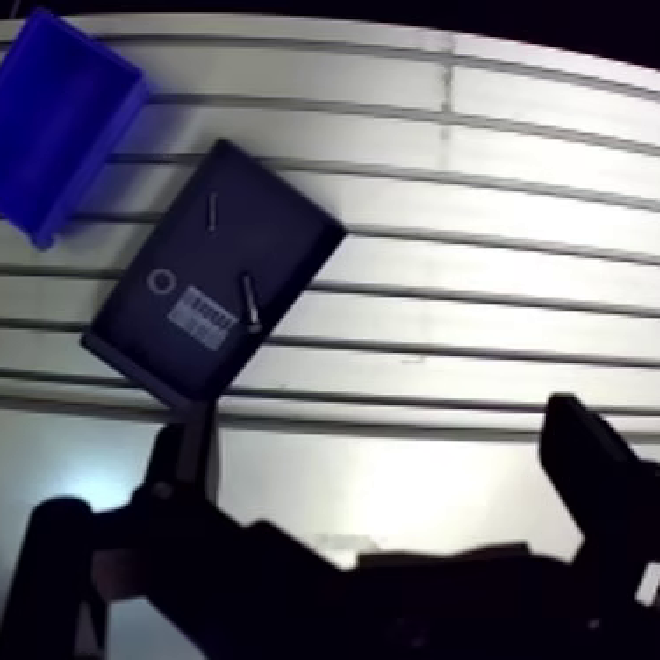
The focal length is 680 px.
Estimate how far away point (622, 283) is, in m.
0.55
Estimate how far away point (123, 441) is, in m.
0.60
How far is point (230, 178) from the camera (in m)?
0.54
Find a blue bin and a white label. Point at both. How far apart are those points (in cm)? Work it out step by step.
Blue bin: pixel (62, 102), depth ~ 52.4 cm
White label: pixel (197, 313), depth ~ 57.0 cm
Gap across the image ~ 21.0 cm
Depth gap = 57.0 - 52.4 = 4.6 cm
Total distance = sqrt(gap across the image**2 + depth gap**2) = sqrt(21.0**2 + 4.6**2) = 21.5 cm
